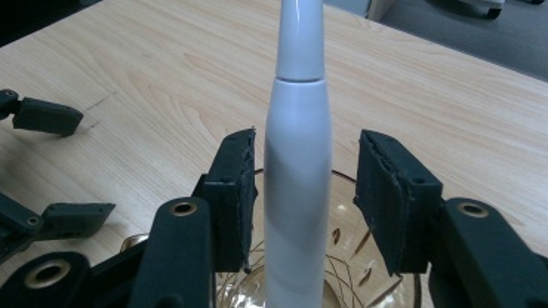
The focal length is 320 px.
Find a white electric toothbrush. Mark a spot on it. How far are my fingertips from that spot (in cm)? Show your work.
Where the fingertips would meet: at (304, 153), depth ~ 11.2 cm
White electric toothbrush: at (298, 139), depth ~ 8.7 cm
Forward = object depth - fingertip depth = 8.7 - 11.2 = -2.5 cm
Right of the fingertips ~ -0.4 cm
Down from the fingertips ~ -0.5 cm
Total distance = sqrt(forward**2 + right**2 + down**2) = sqrt((-2.5)**2 + (-0.4)**2 + (-0.5)**2) = 2.6 cm
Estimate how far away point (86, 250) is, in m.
0.20
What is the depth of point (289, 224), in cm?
9.4
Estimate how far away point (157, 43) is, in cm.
34.5
